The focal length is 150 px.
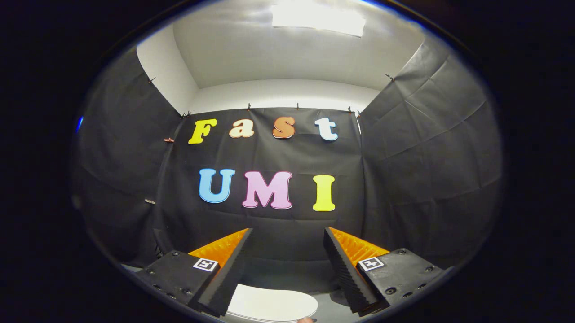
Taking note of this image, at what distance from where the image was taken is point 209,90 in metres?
1.850

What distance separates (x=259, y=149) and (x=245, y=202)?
496mm

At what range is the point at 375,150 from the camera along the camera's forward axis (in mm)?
1001

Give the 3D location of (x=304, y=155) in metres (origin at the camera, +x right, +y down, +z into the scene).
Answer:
(0.105, -0.072, 1.154)

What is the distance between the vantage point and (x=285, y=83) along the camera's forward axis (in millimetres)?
1802

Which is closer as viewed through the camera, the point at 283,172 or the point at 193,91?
the point at 283,172

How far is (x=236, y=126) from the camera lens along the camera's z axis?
126.2 centimetres

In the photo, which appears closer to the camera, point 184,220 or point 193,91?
point 184,220

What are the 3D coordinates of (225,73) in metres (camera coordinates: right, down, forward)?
(-1.101, -1.735, 1.745)

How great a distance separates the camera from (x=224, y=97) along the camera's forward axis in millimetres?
1734

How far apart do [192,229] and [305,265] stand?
981 mm

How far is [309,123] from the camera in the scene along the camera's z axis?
1.278m

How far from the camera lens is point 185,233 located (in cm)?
85.9

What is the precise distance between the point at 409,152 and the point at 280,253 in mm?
1182

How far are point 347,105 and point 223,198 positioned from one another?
1798 mm

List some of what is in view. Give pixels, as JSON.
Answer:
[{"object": "white toilet lid", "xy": [272, 305]}]

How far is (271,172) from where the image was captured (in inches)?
43.14

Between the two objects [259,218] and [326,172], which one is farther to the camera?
[326,172]
